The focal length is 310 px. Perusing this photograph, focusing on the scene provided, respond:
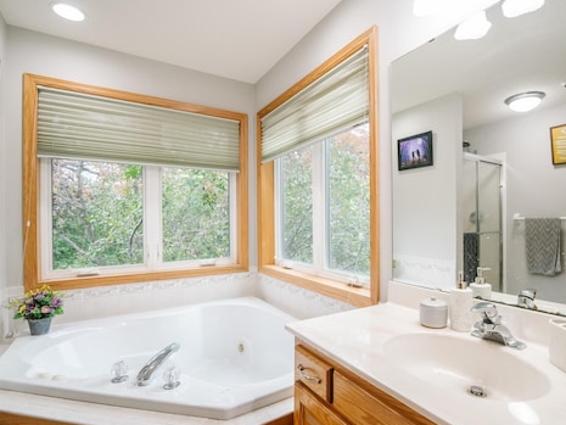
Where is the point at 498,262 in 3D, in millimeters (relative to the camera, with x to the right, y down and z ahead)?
(768, 178, 1023)

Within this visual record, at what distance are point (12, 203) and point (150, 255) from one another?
84 centimetres

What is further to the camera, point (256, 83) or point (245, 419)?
point (256, 83)

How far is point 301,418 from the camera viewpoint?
1.09 meters

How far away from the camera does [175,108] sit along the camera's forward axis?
8.44 feet

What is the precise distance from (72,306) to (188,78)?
1836mm

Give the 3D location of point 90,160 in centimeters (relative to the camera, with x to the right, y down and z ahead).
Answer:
(-129, -35, 235)

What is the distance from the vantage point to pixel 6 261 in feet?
7.02

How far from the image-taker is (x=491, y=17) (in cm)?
101

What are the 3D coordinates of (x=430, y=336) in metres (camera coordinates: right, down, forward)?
(0.51, 0.43, 1.01)

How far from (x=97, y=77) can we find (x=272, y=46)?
1.22m

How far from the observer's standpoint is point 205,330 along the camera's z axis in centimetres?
245

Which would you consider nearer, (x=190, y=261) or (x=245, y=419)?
(x=245, y=419)

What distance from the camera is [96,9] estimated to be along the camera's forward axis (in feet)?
6.37

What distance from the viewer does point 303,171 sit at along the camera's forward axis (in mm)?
2419

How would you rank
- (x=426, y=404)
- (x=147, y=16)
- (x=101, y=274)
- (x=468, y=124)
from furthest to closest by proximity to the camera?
1. (x=101, y=274)
2. (x=147, y=16)
3. (x=468, y=124)
4. (x=426, y=404)

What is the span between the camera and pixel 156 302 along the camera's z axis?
2.49m

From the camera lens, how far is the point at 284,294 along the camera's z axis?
2.34m

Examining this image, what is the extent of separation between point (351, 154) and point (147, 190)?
5.18 feet

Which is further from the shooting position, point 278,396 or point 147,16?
point 147,16

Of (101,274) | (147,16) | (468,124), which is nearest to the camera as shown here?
(468,124)

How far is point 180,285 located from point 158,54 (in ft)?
5.62

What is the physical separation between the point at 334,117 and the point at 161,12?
1163mm
